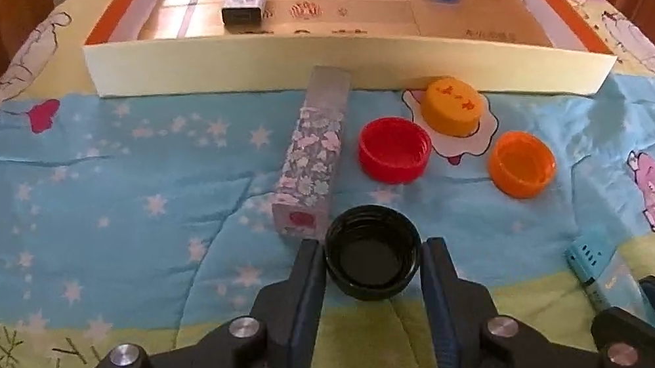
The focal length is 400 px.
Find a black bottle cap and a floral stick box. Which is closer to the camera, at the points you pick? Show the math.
Black bottle cap: pixel (373, 259), depth ~ 12.6 cm
Floral stick box: pixel (314, 157), depth ~ 14.9 cm
Depths: 12.6 < 14.9
Closer: black bottle cap
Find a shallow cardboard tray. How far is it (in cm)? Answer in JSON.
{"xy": [358, 71], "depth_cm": 19.3}
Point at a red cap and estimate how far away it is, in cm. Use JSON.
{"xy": [394, 147], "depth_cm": 17.4}
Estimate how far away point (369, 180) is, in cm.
16.6
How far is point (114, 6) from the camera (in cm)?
18.5
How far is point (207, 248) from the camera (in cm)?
13.5
